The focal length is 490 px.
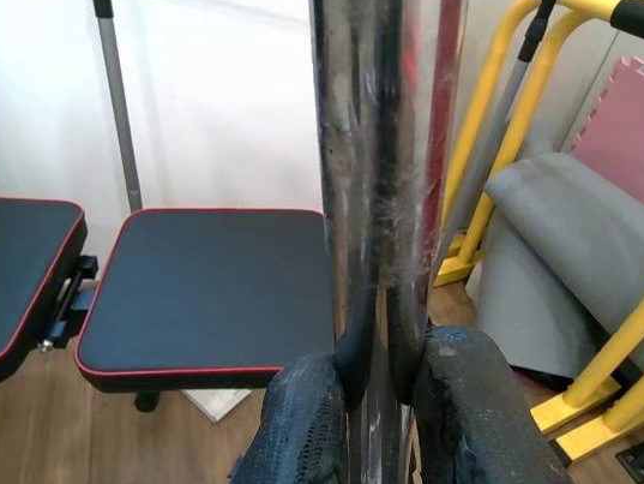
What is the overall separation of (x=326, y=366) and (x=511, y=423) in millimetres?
33

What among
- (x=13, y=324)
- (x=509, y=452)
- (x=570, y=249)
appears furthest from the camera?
(x=570, y=249)

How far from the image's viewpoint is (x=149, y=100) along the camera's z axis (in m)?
0.946

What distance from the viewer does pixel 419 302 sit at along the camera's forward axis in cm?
7.9

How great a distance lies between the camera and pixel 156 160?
1.037 metres

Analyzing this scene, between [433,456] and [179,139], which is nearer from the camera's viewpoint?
[433,456]

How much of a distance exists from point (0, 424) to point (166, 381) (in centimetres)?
67.2

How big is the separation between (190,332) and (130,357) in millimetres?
67

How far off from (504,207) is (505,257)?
0.111 m

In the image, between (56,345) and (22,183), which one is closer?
(56,345)

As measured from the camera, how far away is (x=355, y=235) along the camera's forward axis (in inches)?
2.89

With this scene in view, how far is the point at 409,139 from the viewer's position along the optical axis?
66 millimetres

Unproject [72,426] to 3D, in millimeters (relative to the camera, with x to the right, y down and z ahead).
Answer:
(-491, 364, 958)

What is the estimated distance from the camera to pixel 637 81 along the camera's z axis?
3.395ft

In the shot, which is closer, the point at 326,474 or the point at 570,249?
the point at 326,474

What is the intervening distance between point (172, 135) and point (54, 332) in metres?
0.526

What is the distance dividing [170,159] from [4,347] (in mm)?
593

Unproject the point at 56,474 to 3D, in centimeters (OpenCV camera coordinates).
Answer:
(-48.7, 42.8, 89.1)

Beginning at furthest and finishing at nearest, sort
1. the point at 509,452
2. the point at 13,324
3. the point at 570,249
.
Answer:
1. the point at 570,249
2. the point at 13,324
3. the point at 509,452

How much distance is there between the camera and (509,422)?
6.5 cm

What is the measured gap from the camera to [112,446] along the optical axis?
0.934m

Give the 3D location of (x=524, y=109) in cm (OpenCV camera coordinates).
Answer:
(44.1, -28.6, 104.3)

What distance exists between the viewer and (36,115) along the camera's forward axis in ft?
3.006
